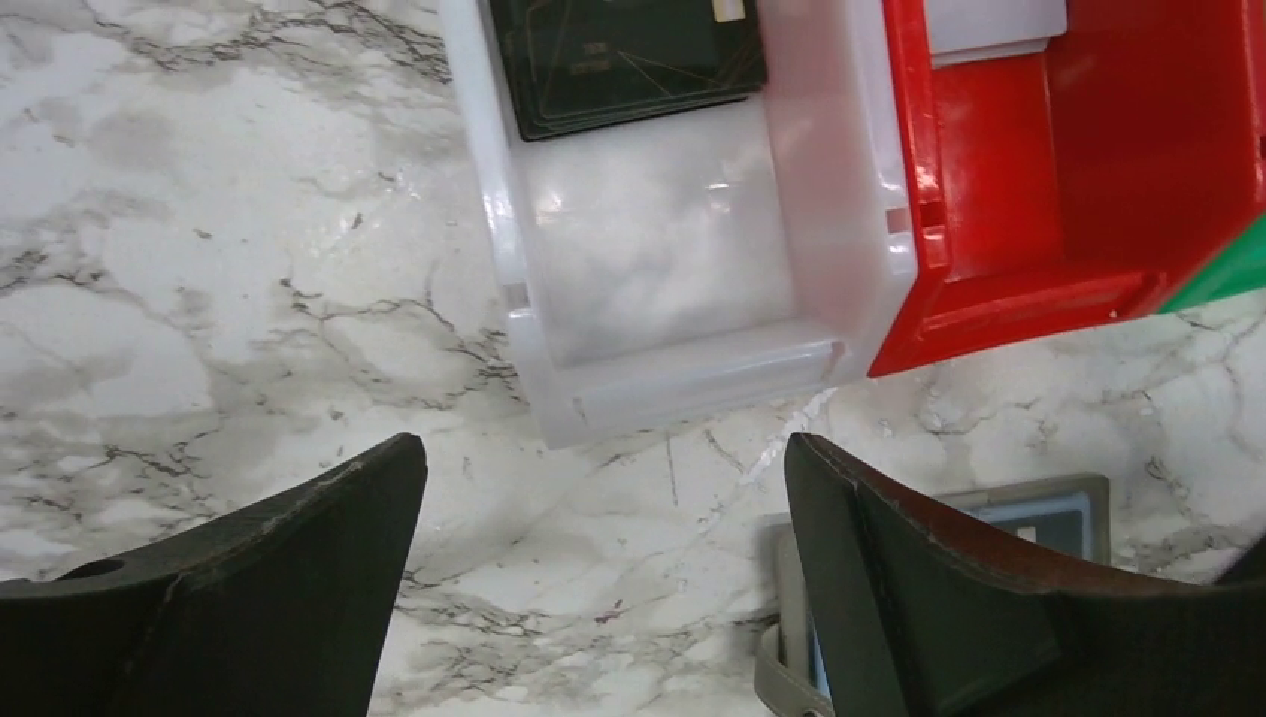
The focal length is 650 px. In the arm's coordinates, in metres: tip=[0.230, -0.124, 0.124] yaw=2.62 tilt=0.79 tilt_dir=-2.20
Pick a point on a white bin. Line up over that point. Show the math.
White bin: pixel (700, 230)
Going straight down, the gripper lands at: (592, 404)
Error right in the image ≈ 0.046 m
Error up in the image ≈ 0.063 m
Image right, in the arm's axes = (cos(yaw), sin(yaw)) = (cos(2.62), sin(2.62)) = (-0.867, 0.498)
Image up, in the arm's axes = (-sin(yaw), cos(yaw)) = (-0.498, -0.867)
Move = error right × image right + error up × image up = 0.046 × (-0.867, 0.498) + 0.063 × (-0.498, -0.867) = (-0.071, -0.032) m
New position = tip + move = (0.230, -0.124) + (-0.071, -0.032) = (0.159, -0.156) m
Distance to move = √((-0.071)² + (-0.032)²) = 0.078 m
Lined up already (within 0.02 m)? 0.078 ≥ 0.02, so no
